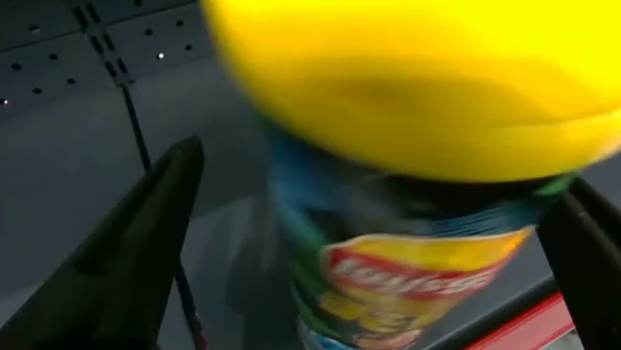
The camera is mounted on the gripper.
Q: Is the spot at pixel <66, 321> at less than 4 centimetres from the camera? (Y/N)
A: N
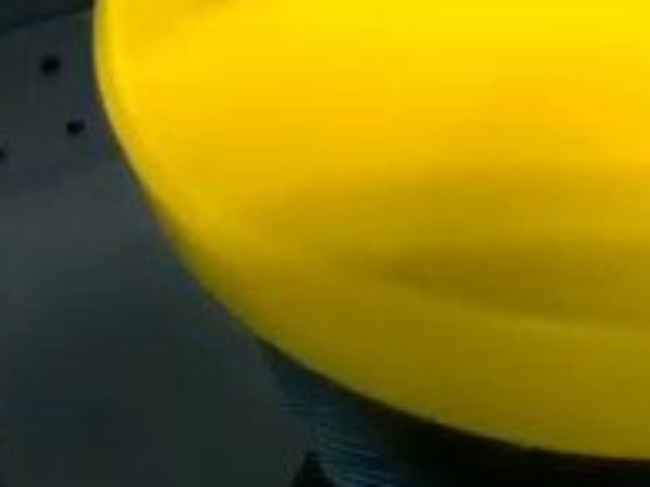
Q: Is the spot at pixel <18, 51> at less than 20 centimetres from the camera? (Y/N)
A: N
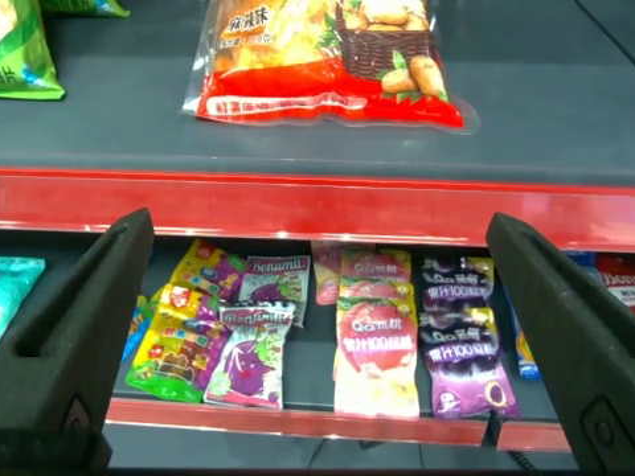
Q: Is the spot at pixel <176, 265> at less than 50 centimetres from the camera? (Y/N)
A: N
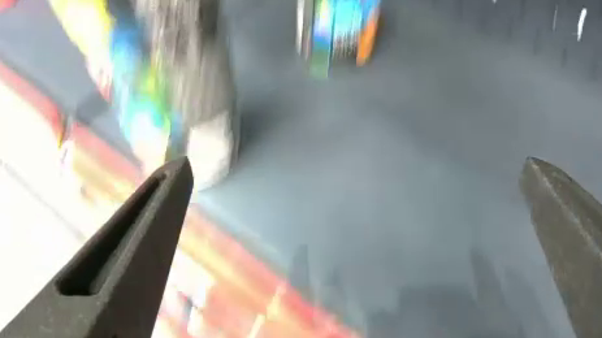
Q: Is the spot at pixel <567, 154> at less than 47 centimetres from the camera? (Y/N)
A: Y
